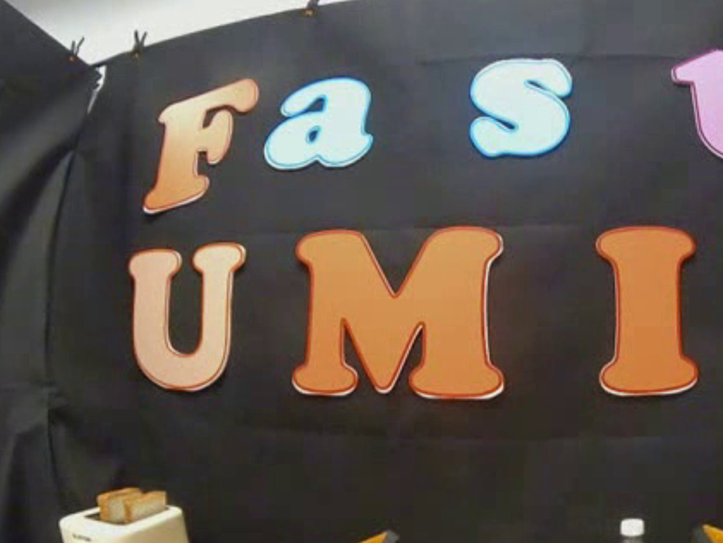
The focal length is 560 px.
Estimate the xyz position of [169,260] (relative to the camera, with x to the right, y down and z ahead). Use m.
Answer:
(-0.415, -0.032, 1.155)

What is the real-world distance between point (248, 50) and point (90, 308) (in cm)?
76.9

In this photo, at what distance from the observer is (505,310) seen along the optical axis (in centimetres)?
89.5

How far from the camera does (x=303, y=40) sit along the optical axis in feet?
4.062

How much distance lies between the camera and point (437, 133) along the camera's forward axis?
1040mm

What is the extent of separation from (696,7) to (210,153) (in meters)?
1.131

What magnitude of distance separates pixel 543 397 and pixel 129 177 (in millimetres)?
1080

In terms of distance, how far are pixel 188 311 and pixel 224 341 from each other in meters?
0.115

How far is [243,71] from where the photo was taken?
4.137 ft

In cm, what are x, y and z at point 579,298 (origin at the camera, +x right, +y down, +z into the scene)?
(35.1, 4.8, 86.1)

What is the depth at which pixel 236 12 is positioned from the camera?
1.437 meters

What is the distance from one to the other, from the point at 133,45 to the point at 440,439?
4.975 feet

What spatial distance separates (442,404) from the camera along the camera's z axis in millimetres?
886

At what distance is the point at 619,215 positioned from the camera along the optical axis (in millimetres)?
879

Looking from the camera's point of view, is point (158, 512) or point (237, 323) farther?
point (237, 323)

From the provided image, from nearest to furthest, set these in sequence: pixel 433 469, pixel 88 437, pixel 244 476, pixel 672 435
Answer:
1. pixel 672 435
2. pixel 433 469
3. pixel 244 476
4. pixel 88 437

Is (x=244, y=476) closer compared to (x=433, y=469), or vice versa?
(x=433, y=469)

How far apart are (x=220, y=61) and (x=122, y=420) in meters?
0.963

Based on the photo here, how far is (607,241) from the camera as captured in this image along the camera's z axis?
0.872 metres

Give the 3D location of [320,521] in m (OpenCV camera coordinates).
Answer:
(-0.100, 0.488, 0.897)

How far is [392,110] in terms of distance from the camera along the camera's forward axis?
3.570 feet

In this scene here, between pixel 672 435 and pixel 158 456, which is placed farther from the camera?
pixel 158 456

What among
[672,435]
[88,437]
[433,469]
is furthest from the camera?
[88,437]
